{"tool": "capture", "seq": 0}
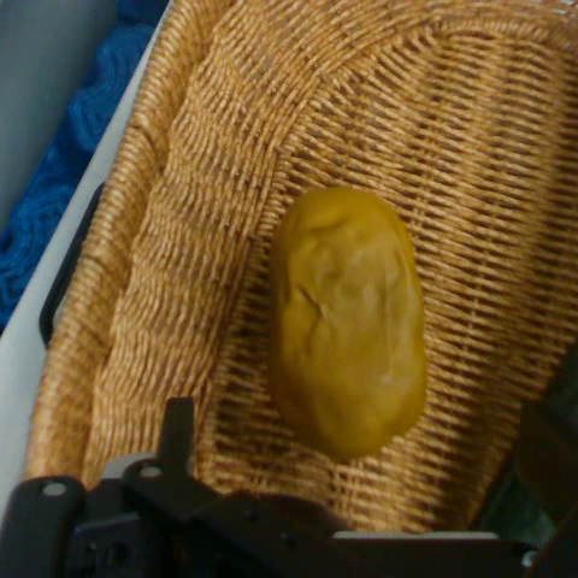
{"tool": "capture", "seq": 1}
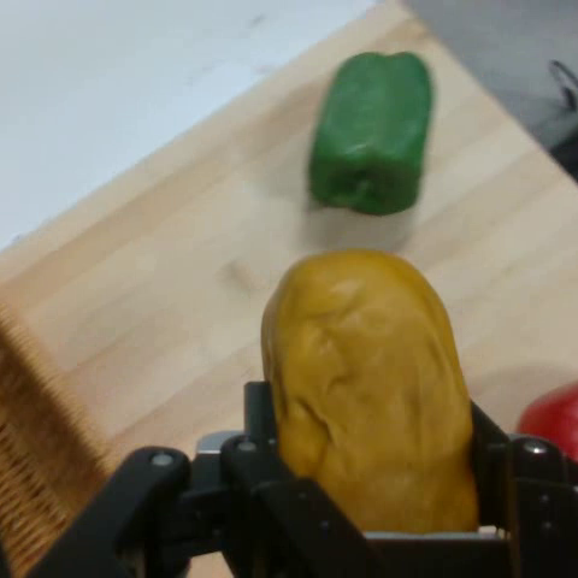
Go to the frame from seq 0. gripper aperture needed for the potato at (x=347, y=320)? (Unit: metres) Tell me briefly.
Probably around 0.049 m.
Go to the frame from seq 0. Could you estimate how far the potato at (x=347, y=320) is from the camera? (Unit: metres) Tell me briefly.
Estimated at 0.231 m.
